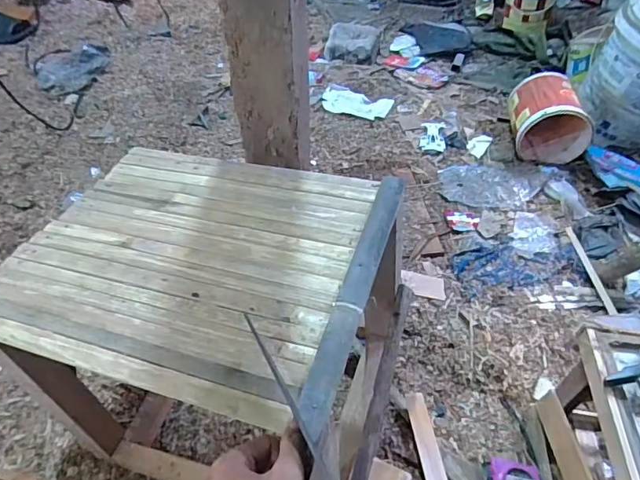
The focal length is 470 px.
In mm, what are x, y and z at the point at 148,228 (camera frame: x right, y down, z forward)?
(-203, -14, 559)

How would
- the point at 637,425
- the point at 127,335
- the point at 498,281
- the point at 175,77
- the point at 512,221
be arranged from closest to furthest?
the point at 127,335 → the point at 637,425 → the point at 498,281 → the point at 512,221 → the point at 175,77

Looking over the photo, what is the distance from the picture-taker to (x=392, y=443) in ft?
2.453

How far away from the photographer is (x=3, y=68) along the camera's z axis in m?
1.534

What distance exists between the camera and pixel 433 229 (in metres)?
1.089

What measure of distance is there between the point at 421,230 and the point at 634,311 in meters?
0.454

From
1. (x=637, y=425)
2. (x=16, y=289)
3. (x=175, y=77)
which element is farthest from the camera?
(x=175, y=77)

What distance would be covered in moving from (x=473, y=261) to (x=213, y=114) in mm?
847

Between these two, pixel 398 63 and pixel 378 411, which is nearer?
pixel 378 411

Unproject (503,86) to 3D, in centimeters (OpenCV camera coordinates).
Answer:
(58.7, -48.9, 152.2)

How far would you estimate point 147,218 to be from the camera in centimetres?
57.3

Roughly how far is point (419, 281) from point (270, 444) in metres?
0.670

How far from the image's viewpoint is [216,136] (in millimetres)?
1319

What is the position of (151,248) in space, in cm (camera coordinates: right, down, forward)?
(-19.0, 1.0, 53.4)

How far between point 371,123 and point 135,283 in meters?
1.027

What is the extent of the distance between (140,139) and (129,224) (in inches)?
32.94

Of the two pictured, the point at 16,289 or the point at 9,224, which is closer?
the point at 16,289

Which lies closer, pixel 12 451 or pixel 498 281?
pixel 12 451

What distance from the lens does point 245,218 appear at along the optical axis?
1.837 feet

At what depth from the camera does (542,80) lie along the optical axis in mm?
1239

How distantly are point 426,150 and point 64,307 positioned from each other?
1.030m

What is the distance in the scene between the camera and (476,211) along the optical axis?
1143 mm

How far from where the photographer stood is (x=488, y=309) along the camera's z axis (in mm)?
949
